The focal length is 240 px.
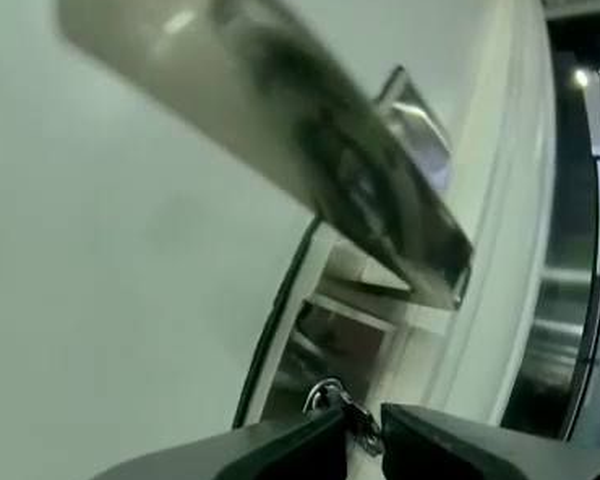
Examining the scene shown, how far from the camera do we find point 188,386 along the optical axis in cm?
8.3

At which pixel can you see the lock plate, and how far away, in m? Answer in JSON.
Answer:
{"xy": [323, 317], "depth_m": 0.098}

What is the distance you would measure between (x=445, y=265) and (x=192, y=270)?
0.082m

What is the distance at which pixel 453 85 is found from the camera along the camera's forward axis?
16.8cm

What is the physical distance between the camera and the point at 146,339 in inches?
3.10

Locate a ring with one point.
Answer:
[323, 398]

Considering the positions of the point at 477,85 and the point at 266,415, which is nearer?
the point at 266,415

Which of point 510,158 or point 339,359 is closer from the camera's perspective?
point 339,359

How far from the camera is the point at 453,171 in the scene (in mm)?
161

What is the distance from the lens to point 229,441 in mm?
61

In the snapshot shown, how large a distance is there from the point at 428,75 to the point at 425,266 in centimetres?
17.2

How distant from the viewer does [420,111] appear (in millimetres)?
137

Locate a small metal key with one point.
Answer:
(357, 425)

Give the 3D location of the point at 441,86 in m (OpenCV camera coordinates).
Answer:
(0.101, -0.125, 0.160)

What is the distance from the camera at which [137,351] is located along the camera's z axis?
0.077m

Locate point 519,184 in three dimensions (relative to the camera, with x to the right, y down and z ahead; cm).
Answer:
(17.7, -5.7, 15.5)

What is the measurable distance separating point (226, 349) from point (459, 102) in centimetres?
24.1

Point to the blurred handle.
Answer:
(255, 90)

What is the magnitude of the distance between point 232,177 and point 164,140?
0.090ft

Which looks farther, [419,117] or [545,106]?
[545,106]

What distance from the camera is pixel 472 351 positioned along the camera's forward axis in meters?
0.123
